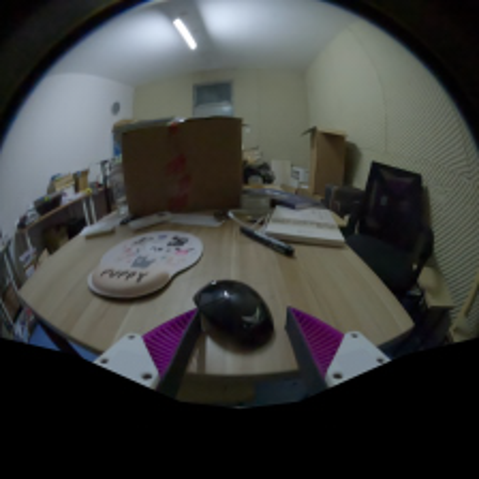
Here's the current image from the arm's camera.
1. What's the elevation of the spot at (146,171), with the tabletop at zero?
Around 6.1 inches.
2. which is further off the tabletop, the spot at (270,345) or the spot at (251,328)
The spot at (251,328).
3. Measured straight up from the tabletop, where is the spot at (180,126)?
Around 11.5 inches.
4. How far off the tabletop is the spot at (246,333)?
Around 0.6 inches.
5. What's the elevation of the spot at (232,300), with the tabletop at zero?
Around 1.4 inches.
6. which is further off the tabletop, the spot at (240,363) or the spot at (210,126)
The spot at (210,126).
